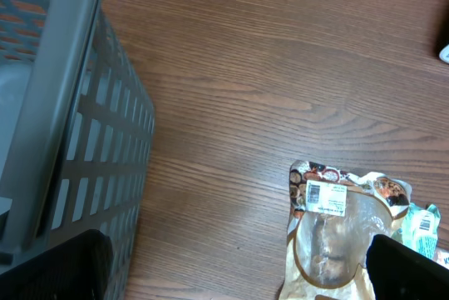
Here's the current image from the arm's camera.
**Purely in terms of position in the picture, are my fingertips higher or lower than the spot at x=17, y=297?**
higher

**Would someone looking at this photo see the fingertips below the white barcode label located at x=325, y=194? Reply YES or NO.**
YES

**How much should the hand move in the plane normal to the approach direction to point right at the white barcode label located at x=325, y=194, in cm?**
right by 11.2 cm; down by 12.7 cm

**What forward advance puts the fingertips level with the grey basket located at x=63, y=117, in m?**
0.024 m

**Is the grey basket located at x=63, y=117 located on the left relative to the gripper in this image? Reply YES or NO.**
YES

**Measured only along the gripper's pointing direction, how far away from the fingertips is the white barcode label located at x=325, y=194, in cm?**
21.2 cm

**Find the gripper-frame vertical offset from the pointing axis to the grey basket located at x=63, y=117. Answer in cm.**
up by 3.9 cm

